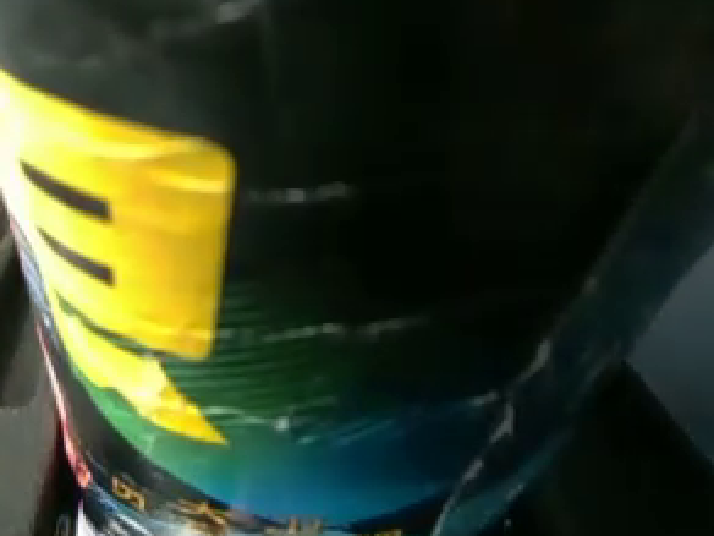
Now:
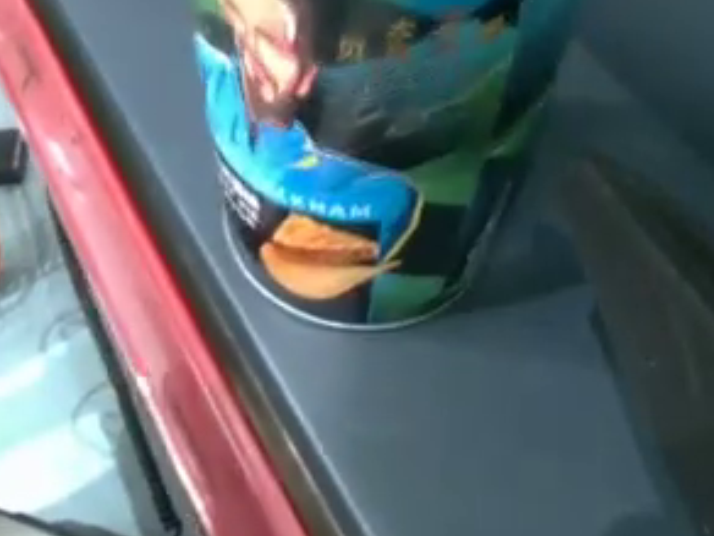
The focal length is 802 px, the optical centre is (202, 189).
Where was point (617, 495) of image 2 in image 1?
out of view
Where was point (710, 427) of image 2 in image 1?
on the gripper
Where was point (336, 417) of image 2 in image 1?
out of view
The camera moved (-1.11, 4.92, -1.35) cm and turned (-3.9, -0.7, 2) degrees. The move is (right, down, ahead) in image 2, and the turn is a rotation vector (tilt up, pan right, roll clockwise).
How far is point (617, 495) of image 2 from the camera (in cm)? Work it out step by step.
In image 1: out of view, so can't triangulate
Depth ~ 16.8 cm
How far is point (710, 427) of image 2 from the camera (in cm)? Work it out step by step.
In image 1: it moves with the camera, so can't triangulate
Depth ~ 8.6 cm
